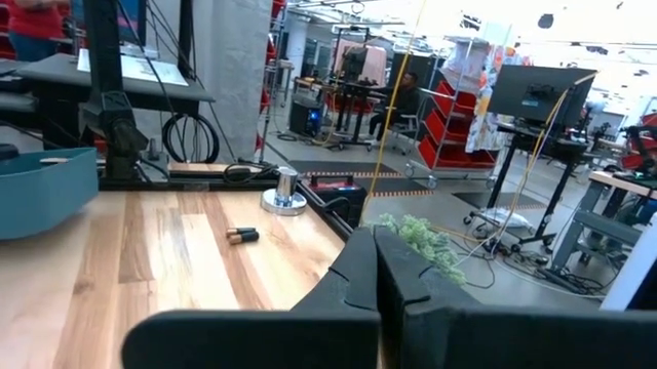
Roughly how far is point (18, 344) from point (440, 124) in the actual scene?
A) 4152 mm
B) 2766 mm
A) 4152 mm
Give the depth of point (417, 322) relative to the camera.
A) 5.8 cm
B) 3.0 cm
A) 5.8 cm
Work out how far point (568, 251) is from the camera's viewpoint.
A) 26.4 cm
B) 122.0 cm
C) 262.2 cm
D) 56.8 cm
C) 262.2 cm
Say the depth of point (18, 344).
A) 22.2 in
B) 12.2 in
B) 12.2 in
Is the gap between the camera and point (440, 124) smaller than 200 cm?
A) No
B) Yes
A) No
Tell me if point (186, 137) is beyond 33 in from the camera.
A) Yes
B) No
A) Yes
